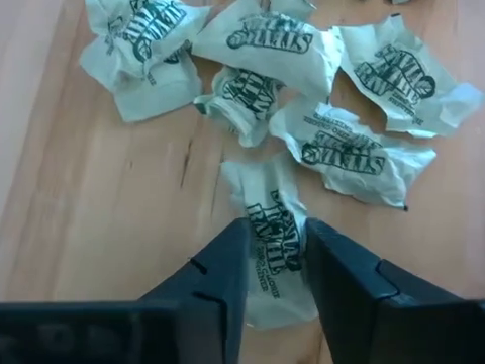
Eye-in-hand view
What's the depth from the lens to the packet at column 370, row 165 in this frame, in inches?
4.3 in
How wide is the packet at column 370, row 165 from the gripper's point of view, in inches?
0.9 in
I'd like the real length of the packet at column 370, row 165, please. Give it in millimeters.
50 mm
